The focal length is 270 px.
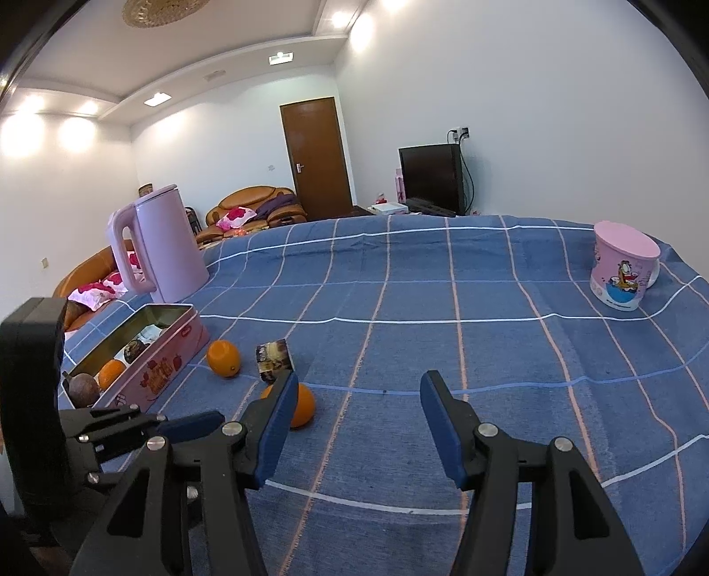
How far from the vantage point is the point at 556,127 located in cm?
71.8

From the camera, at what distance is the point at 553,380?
16.7 centimetres

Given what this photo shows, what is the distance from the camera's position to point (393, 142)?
2.321 metres

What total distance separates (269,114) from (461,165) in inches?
139.90

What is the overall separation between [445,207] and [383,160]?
1485 millimetres

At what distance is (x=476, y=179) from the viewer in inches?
55.87

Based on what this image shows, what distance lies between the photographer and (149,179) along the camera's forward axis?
3111 mm

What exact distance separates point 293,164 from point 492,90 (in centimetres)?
352.5

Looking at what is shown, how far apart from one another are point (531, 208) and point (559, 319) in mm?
1167

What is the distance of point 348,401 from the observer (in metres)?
0.199

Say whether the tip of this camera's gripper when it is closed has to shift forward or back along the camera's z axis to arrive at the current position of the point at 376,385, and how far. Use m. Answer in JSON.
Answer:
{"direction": "forward", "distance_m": 0.081}

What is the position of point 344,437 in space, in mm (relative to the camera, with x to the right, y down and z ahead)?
(-9, 91, 171)

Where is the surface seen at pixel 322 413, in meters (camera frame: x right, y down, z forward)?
(-0.026, 0.081, 0.192)

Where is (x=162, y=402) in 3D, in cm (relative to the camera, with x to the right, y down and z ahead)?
(-20.0, 10.1, 21.4)

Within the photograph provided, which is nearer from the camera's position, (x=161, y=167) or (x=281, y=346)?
(x=281, y=346)

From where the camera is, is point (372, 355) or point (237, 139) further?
point (237, 139)

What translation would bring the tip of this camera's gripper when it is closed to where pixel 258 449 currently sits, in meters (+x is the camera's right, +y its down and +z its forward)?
(-0.029, 0.005, -0.063)

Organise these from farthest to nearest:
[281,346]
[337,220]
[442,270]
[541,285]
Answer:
[337,220] > [442,270] > [541,285] > [281,346]

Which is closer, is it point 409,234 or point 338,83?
point 409,234

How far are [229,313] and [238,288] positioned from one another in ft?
0.278

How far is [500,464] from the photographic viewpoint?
0.056m

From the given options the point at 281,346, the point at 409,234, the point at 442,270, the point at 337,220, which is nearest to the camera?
the point at 281,346

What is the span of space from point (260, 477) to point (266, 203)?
3742 millimetres

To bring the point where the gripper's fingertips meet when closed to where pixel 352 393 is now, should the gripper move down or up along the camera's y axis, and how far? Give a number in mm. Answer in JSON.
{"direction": "down", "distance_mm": 33}

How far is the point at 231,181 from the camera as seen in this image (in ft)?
11.898

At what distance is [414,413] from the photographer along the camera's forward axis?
17.9cm

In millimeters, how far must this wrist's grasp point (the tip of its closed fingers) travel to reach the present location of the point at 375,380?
89
